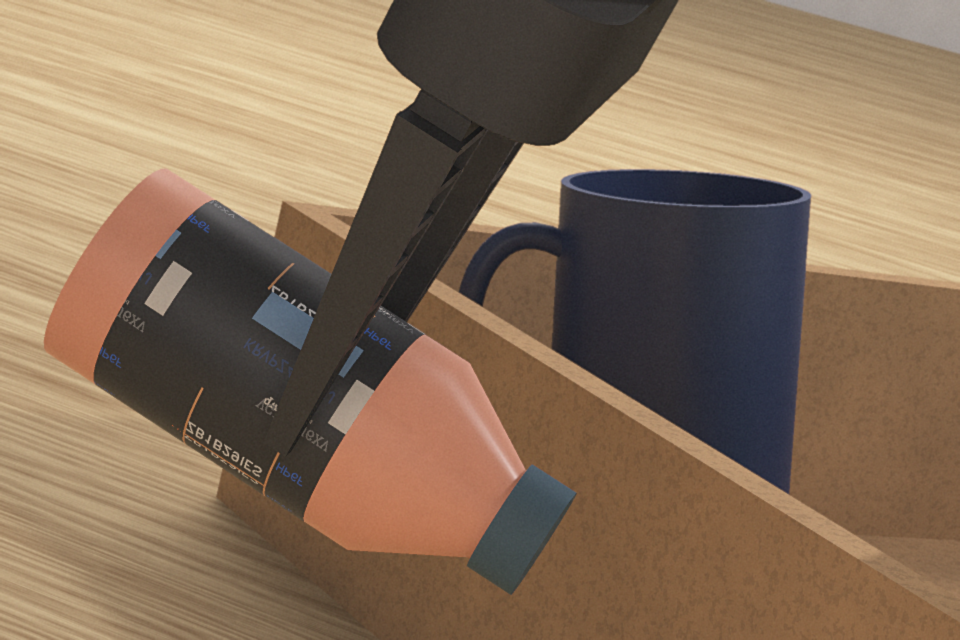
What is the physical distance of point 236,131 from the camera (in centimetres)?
184.7

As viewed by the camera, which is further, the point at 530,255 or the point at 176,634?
the point at 530,255

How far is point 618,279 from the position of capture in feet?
3.067

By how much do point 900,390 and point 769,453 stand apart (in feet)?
0.791

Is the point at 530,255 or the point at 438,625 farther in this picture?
the point at 530,255

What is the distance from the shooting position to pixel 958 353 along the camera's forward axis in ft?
3.908

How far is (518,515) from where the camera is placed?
647mm

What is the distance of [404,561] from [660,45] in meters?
2.193

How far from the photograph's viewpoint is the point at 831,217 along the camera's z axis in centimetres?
210.5

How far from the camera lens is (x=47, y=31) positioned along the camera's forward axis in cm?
208.5

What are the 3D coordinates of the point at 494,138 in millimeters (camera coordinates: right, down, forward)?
(4, -45, 658)

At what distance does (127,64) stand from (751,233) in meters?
1.160

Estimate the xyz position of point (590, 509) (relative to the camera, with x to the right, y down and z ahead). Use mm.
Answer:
(34, 58, 826)

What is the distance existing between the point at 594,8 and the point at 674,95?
6.814ft

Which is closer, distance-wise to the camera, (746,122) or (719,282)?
(719,282)

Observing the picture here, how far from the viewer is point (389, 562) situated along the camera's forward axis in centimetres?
92.5

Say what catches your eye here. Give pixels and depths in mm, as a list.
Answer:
- mug [679,299]: 929 mm

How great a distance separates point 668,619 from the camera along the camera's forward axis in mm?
787
